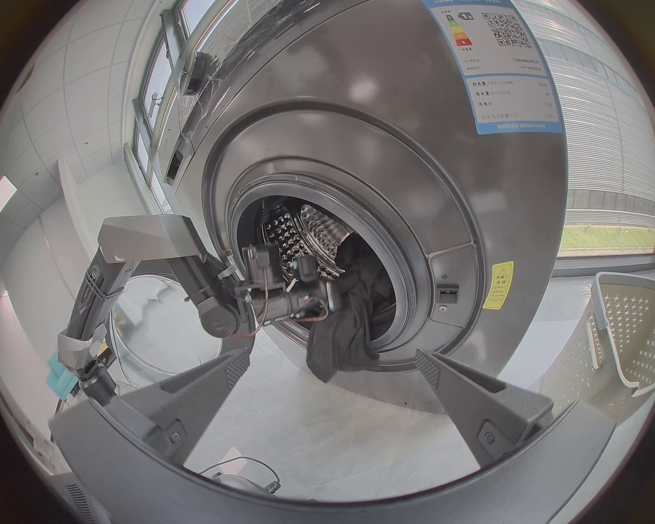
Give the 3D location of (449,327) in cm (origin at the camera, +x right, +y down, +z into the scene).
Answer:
(14.0, 7.5, 17.3)

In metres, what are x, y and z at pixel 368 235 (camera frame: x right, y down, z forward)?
(0.037, -0.024, 0.160)

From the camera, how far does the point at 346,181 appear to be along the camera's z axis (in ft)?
0.469

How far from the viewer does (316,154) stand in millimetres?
139

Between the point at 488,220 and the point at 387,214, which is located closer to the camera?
the point at 488,220

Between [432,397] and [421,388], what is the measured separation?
5.7 centimetres

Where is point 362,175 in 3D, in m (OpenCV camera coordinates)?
(0.028, -0.069, 0.132)

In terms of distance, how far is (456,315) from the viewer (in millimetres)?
159

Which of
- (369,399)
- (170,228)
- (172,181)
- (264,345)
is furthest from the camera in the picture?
(264,345)

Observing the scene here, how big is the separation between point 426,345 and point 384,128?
0.252m

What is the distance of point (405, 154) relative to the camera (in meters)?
0.104

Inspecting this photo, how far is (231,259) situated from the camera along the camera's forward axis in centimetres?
34.5

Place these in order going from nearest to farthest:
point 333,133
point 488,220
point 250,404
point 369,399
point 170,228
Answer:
point 488,220
point 333,133
point 170,228
point 369,399
point 250,404

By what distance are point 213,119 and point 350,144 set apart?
170mm

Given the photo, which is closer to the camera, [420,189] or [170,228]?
[420,189]

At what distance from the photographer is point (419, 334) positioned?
206mm

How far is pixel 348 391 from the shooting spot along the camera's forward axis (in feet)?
1.655

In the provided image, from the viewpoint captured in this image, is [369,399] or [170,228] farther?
[369,399]

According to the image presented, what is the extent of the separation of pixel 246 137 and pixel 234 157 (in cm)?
3.7

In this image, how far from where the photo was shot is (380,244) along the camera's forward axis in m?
0.159

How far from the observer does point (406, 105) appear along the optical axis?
8.3cm

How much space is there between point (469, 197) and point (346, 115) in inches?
4.08

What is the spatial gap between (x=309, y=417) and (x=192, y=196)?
0.685m
